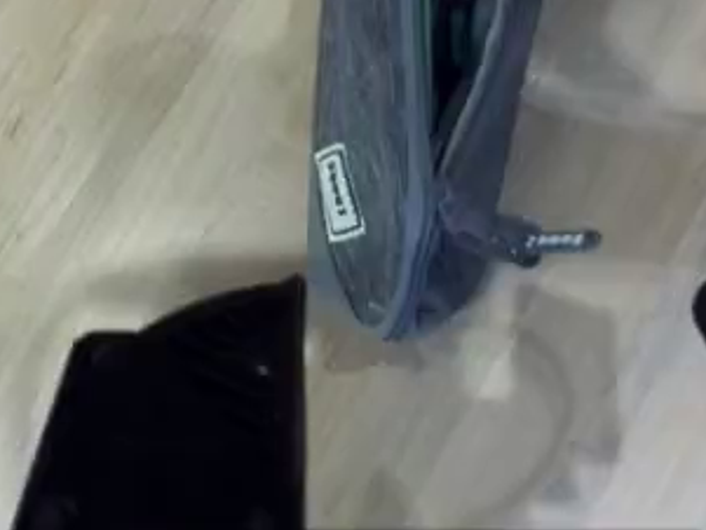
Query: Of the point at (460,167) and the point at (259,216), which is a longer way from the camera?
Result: point at (259,216)
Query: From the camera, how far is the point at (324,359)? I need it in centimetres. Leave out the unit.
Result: 37.5
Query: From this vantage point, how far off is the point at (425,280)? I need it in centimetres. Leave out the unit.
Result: 31.9
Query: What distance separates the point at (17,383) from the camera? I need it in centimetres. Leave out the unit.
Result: 36.4
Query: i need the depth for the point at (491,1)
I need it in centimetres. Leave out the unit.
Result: 32.3
